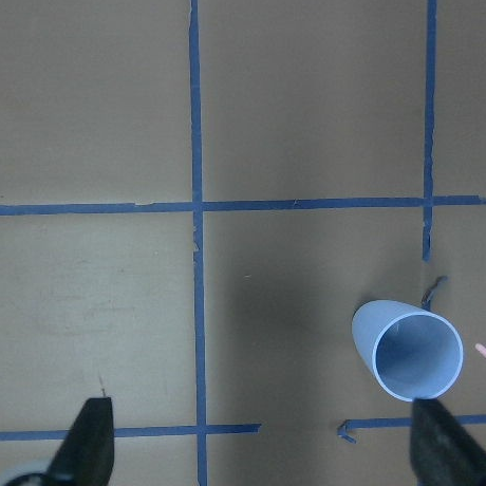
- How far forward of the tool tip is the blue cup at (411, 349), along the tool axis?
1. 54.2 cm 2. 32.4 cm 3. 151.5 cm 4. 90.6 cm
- 2
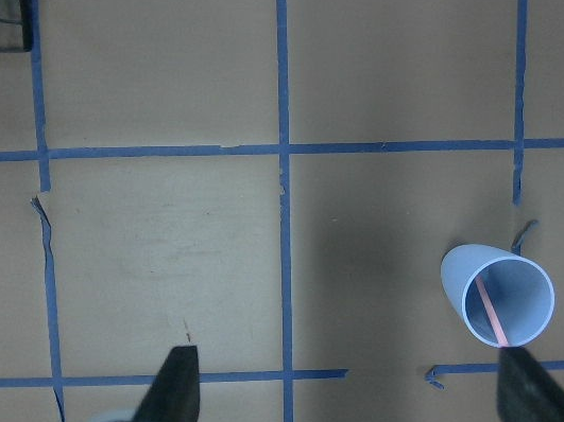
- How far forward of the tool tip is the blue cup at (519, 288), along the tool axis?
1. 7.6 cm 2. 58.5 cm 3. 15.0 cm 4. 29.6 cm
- 4
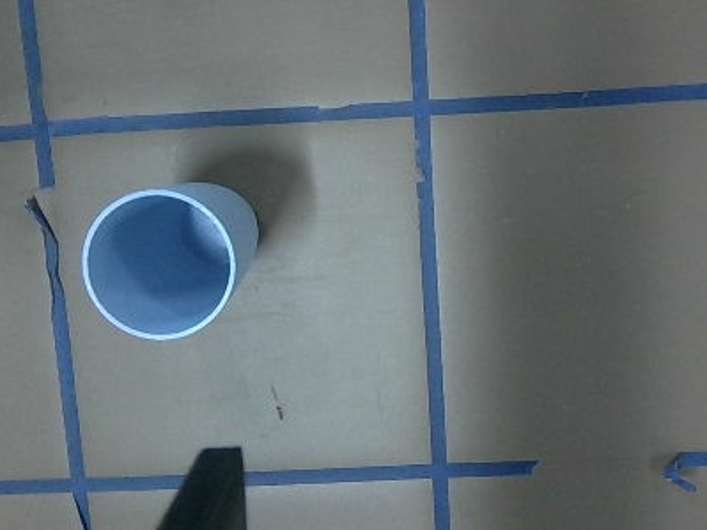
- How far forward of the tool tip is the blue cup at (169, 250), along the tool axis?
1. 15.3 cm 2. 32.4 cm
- 2
